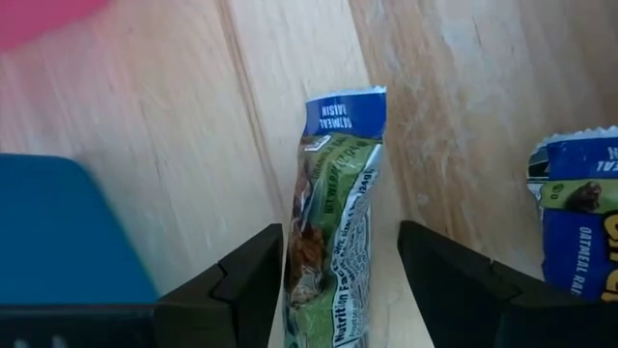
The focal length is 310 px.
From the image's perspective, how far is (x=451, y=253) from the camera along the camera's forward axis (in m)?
0.079

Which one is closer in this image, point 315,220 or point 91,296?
point 315,220

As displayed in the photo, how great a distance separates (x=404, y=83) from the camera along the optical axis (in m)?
0.100

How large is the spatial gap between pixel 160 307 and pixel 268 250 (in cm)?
4.8

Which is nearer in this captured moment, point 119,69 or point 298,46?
point 298,46

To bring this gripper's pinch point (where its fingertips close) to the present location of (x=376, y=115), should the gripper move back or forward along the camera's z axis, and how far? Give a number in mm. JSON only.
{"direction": "back", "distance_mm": 21}

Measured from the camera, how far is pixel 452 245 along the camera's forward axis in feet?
0.278

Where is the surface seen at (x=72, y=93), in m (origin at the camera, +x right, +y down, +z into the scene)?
(-0.104, -0.037, 0.135)

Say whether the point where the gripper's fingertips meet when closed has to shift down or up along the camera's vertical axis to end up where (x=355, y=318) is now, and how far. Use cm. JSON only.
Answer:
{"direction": "down", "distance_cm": 2.6}

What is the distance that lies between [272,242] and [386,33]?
7.3 cm

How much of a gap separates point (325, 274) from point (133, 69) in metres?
0.109

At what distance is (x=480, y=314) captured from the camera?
0.213 feet

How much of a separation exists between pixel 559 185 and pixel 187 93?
0.407 feet

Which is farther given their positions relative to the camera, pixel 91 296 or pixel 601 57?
pixel 91 296

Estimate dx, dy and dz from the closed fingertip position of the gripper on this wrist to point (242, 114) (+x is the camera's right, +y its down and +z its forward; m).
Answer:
(-0.036, -0.042, 0.007)

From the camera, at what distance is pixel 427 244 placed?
8.7 centimetres

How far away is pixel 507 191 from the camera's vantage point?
9.8 cm

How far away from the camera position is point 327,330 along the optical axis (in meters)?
0.095

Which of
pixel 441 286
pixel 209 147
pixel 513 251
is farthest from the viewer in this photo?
pixel 209 147

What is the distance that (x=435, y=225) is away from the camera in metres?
0.105

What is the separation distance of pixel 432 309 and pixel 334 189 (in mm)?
42

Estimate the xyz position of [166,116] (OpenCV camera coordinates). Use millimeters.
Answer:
(-58, -24, 125)

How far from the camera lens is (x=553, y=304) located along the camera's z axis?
0.180ft

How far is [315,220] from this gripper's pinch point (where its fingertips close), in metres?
0.022

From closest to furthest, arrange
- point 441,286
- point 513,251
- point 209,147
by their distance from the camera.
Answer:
point 441,286
point 513,251
point 209,147

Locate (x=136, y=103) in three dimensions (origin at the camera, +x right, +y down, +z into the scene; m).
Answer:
(-0.072, -0.030, 0.127)

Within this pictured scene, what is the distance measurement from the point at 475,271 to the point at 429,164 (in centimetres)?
4.2
